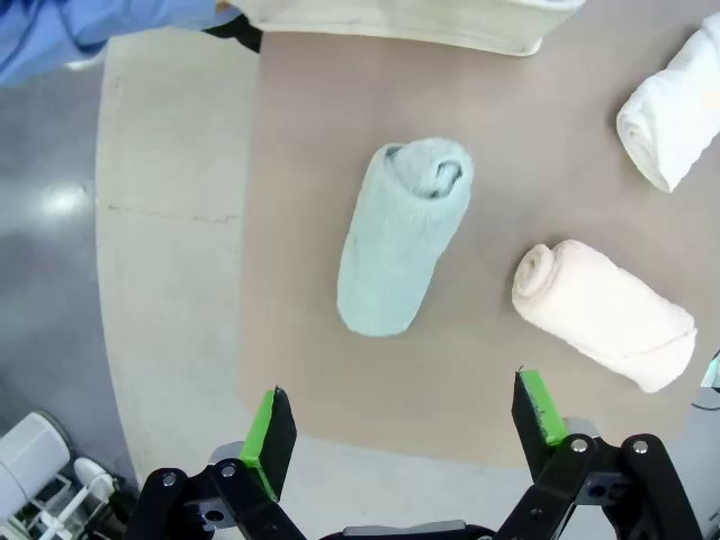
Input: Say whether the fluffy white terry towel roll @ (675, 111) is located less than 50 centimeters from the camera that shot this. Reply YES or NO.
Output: YES.
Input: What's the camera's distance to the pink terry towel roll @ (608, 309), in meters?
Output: Roughly 0.308 meters.
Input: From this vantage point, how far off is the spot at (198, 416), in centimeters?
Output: Approximately 165.4 centimeters.
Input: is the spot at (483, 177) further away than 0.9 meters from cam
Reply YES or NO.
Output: NO.
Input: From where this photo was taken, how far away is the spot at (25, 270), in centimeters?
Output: Around 162.3 centimeters.
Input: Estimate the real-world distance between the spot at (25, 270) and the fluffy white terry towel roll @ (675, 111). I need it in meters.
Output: Somewhere around 2.431 meters.
